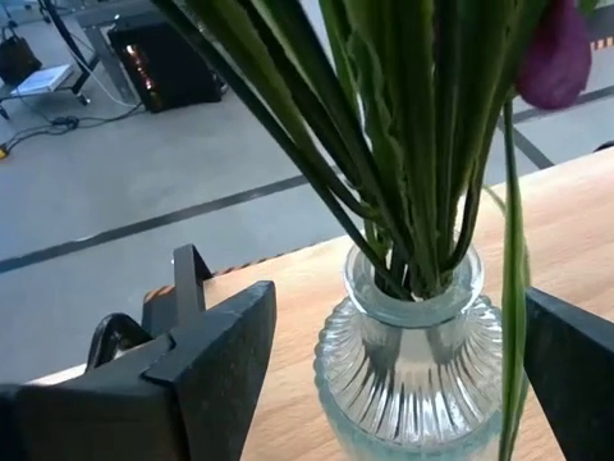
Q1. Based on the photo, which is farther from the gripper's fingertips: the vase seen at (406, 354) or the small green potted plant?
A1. the small green potted plant

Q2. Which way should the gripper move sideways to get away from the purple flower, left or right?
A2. left

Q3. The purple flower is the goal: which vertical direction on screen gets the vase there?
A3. up

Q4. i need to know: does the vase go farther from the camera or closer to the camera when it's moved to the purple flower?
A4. closer

